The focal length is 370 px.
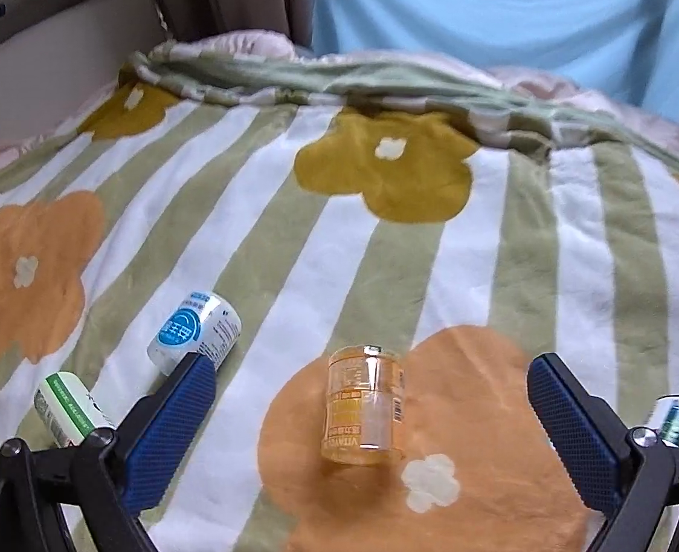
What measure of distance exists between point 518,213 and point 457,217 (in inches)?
3.07

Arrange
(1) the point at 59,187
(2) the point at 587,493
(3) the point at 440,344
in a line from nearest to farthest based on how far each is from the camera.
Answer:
1. (2) the point at 587,493
2. (3) the point at 440,344
3. (1) the point at 59,187

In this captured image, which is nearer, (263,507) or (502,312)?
(263,507)

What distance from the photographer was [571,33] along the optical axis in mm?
672

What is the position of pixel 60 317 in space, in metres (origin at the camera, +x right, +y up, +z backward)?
(-0.352, -0.057, -0.369)

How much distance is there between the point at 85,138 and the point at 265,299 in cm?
52.8

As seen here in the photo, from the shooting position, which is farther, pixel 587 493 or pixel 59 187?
pixel 59 187

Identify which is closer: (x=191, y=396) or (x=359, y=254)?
(x=191, y=396)

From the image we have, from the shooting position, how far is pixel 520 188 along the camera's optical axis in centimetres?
42.6

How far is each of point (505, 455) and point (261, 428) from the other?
0.659 feet

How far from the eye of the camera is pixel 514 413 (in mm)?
275

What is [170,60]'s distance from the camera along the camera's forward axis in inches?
24.36

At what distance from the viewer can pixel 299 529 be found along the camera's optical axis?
23.2cm

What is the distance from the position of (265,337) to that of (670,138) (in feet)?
2.736

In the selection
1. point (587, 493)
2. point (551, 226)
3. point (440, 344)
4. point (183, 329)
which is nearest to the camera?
point (587, 493)

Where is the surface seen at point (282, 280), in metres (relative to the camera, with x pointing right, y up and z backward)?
(-0.060, -0.005, -0.390)

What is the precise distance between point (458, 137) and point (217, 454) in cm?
48.6

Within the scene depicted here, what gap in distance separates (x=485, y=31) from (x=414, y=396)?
0.939 metres

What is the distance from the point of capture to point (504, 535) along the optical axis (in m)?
0.209

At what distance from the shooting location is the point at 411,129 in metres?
0.510

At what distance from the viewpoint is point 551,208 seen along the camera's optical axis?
1.338 feet

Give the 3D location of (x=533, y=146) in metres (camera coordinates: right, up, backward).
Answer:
(0.283, 0.189, -0.468)

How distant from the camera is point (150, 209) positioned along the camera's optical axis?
461 mm
